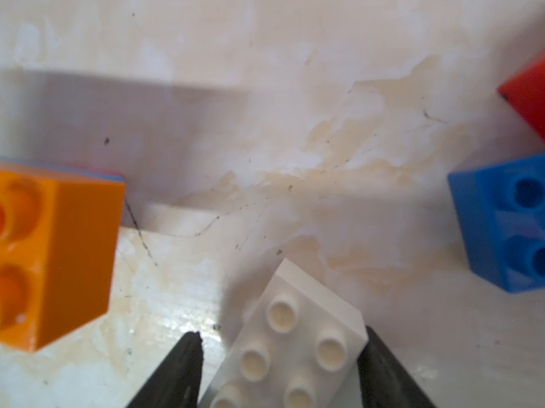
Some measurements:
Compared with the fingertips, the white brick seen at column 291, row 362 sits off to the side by 0.1 inches right.
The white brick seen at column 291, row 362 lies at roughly 3.2 inches from the camera.
